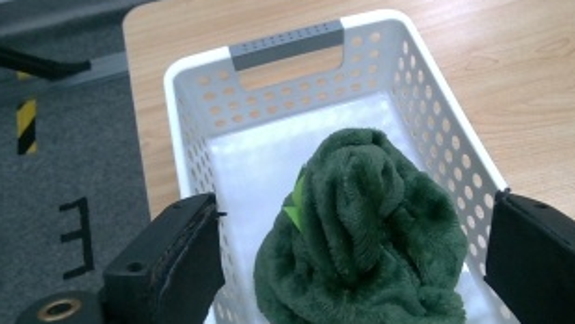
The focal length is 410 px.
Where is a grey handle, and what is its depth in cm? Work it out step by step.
Position in the image: (254, 53)
Opposite edges: (234, 58), (344, 30)
Size in the image = √((344 - 234)² + (58 - 30)²) = 114 px
True size ≈ 7.8 cm
Depth = focal length · true size / size in the image = 410 · 7.8 / 114 = 28.1 cm
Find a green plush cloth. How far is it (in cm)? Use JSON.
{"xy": [363, 250], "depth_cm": 19.6}
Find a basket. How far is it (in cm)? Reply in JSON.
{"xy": [248, 133], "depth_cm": 32.7}
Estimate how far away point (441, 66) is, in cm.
35.5
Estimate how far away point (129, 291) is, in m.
0.066
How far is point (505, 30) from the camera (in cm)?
37.1
